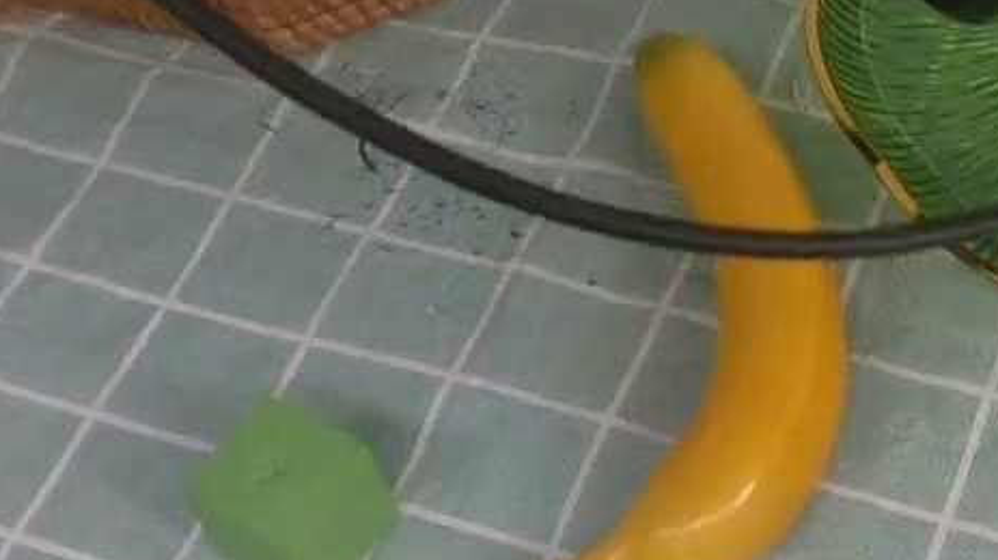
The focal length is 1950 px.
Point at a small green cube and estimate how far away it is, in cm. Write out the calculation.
Location: (294, 496)
Edge pixels: (224, 443), (367, 557)
Apparent size = √((367 - 224)² + (557 - 443)²) = 183 px
Actual size ≈ 4.7 cm
Depth = focal length · actual size / apparent size = 1950 · 4.7 / 183 = 50.1 cm
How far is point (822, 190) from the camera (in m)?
0.575
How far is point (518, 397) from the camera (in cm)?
54.4
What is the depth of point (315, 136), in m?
0.613
